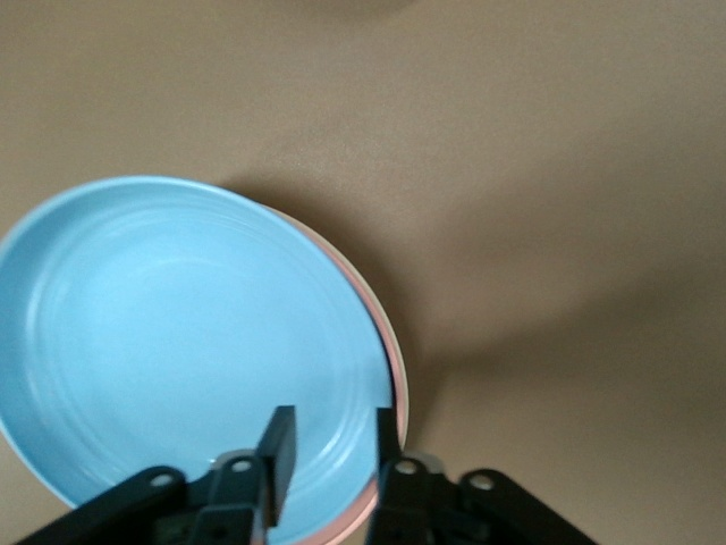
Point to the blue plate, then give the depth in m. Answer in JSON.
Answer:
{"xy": [171, 342], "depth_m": 0.237}

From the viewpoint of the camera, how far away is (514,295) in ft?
0.689

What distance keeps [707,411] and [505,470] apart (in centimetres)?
9.6

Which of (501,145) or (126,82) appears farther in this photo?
(126,82)

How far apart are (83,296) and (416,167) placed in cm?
18.8

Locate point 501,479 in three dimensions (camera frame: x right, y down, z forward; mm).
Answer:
(34, 52, 110)

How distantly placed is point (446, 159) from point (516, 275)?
64 millimetres

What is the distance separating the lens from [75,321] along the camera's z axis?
0.776 feet

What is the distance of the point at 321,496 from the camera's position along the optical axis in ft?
0.717

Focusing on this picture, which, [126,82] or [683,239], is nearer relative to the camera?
[683,239]

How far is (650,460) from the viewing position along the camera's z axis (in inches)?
8.18

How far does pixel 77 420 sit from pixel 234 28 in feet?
0.746

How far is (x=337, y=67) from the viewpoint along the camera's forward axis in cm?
21.1

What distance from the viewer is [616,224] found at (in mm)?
195

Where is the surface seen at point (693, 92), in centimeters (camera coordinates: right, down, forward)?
(13.6, -7.6, 18.1)

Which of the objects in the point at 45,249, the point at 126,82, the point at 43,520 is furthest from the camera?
the point at 43,520

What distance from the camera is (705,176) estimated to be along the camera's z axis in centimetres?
18.5

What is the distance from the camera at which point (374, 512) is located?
0.094m
